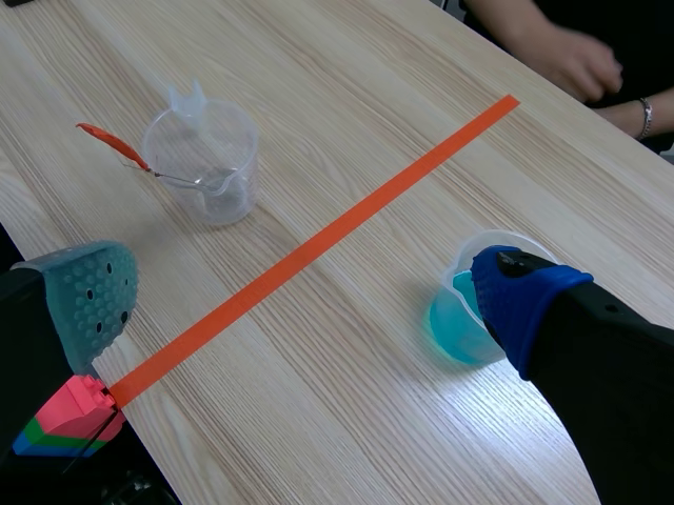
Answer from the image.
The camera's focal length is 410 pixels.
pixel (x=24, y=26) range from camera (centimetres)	50.6
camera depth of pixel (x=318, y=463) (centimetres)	31.8
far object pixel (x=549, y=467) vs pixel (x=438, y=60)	pixel (x=438, y=60)
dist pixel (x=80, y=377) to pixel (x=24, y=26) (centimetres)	46.6
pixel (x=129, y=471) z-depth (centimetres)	31.2
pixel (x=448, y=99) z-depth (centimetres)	50.5
